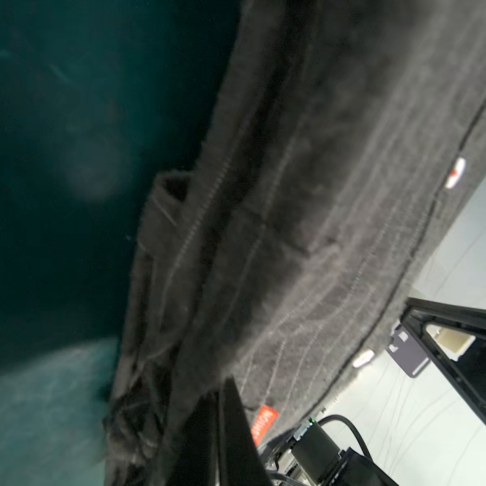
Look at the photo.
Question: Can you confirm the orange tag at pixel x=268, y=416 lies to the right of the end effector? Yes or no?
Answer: Yes

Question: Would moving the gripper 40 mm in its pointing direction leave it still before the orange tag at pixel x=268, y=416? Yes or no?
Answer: No

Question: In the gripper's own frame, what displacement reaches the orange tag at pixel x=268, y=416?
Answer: Right by 25 mm; down by 39 mm; forward by 17 mm

